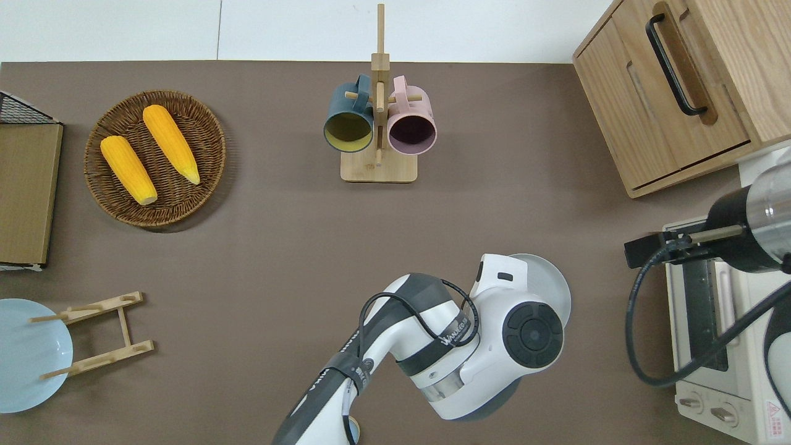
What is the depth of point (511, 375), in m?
0.456
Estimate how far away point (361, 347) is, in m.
0.446
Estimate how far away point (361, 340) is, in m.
0.453
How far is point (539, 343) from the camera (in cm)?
44.8
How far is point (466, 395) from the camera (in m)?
0.471
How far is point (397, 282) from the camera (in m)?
0.512
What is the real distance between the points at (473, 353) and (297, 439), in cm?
20.7
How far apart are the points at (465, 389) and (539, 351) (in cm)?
9.1
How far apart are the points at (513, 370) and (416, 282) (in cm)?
13.9
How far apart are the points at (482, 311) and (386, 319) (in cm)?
12.2
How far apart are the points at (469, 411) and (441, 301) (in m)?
0.123
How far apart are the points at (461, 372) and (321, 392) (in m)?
0.155
